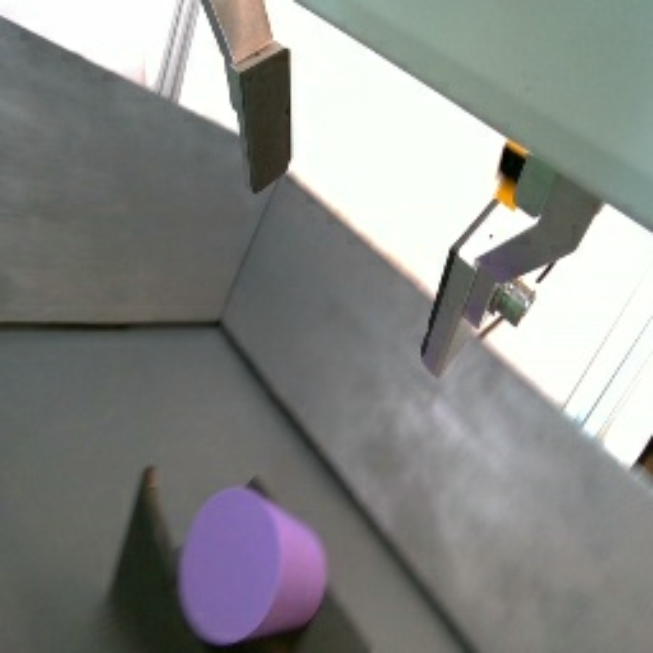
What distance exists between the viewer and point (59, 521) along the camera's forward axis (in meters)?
0.247

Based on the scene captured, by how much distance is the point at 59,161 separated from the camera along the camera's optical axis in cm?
37.2

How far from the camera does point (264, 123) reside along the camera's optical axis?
0.144m

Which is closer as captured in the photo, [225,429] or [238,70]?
[238,70]

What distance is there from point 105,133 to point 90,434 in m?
0.240

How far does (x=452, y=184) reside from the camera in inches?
21.95

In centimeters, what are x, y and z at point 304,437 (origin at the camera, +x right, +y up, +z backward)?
(-1.5, -8.8, -43.5)

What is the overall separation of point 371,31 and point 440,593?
0.359 meters

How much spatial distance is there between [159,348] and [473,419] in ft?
1.095

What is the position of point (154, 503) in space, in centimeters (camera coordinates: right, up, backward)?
(-8.5, -6.8, -20.6)

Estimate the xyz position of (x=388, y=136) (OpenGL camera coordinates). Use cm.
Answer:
(10.6, 21.9, -60.2)

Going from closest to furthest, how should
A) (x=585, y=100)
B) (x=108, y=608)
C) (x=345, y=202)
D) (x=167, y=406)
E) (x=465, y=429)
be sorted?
(x=585, y=100), (x=108, y=608), (x=167, y=406), (x=465, y=429), (x=345, y=202)

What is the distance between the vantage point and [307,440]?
434mm

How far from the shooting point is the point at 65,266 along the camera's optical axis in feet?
1.205

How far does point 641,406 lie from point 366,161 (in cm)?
42.4

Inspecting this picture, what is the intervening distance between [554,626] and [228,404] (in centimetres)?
32.8

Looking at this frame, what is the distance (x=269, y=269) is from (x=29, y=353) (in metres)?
0.280

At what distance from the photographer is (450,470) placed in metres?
0.393

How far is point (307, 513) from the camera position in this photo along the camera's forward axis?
1.175 feet

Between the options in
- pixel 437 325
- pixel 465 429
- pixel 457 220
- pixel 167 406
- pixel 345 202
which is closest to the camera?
pixel 437 325

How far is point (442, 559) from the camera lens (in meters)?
0.359

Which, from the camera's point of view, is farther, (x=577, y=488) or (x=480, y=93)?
(x=577, y=488)

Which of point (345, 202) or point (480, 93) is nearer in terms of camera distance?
point (480, 93)
